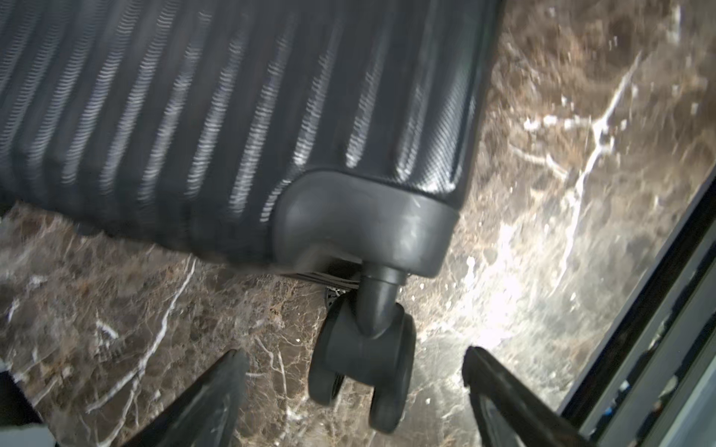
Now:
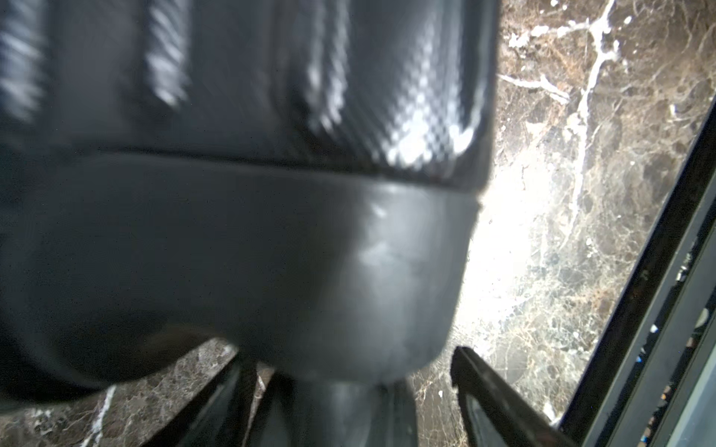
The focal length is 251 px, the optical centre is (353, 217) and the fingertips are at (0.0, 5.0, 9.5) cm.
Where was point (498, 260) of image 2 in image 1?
[493, 296]
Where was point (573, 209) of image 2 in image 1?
[563, 266]
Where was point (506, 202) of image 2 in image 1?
[506, 249]
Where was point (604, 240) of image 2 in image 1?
[587, 297]
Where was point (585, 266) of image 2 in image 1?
[568, 316]
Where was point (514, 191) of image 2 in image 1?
[514, 242]
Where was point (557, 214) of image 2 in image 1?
[548, 267]
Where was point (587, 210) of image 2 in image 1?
[575, 269]
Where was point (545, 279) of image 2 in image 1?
[531, 320]
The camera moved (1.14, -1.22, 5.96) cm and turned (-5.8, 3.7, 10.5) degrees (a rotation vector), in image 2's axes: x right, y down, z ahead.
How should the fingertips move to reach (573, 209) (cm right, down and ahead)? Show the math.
Same point in image 1: (563, 266)
Lens distortion: small
Without the rotation = (563, 266) rotated by (5.8, -3.7, -10.5) degrees = (538, 203)
Parallax in x = 538 - 573 = -35 px
Pixels from centre = 538 - 353 = 185 px
Depth = (focal length · move right - pixels from centre · move ahead) / parallax = (251 · 1.14 - 185 · 5.96) / (-35) = (286.14 - 1102.6) / (-35) = -816.46 / (-35) = 23.3 cm
Right of the camera = (x - centre x) · depth / focal length = (573 - 353) · 23.3 / 251 = 20.4 cm
Down from the camera = (y - centre y) · depth / focal length = (209 - 217) · 23.3 / 251 = -0.7 cm
Offset = (right, down, depth) - fingertips = (20.4, -0.7, 23.3) - (0.0, 5.0, 9.5) = (20.4, -5.7, 13.8) cm
Would the fingertips close on that exact spot? no
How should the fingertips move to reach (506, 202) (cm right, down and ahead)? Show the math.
Same point in image 1: (506, 249)
Lens distortion: small
Without the rotation = (506, 249) rotated by (5.8, -3.7, -10.5) degrees = (485, 197)
Parallax in x = 485 - 506 = -21 px
Pixels from centre = 485 - 353 = 132 px
Depth = (focal length · move right - pixels from centre · move ahead) / parallax = (251 · 1.14 - 132 · 5.96) / (-21) = (286.14 - 786.72) / (-21) = -500.58 / (-21) = 23.8 cm
Right of the camera = (x - centre x) · depth / focal length = (506 - 353) · 23.8 / 251 = 14.5 cm
Down from the camera = (y - centre y) · depth / focal length = (202 - 217) · 23.8 / 251 = -1.4 cm
Offset = (right, down, depth) - fingertips = (14.5, -1.4, 23.8) - (0.0, 5.0, 9.5) = (14.5, -6.4, 14.3) cm
Would the fingertips close on that exact spot? no
